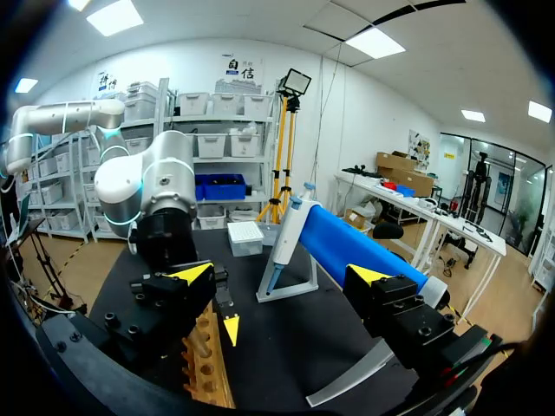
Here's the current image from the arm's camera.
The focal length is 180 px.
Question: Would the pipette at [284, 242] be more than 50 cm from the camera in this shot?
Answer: No

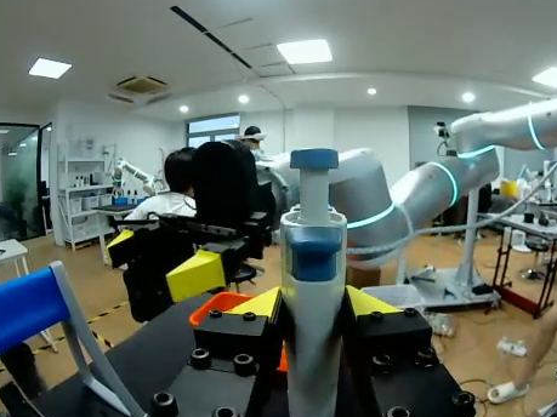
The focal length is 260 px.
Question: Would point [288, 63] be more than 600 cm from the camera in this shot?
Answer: No

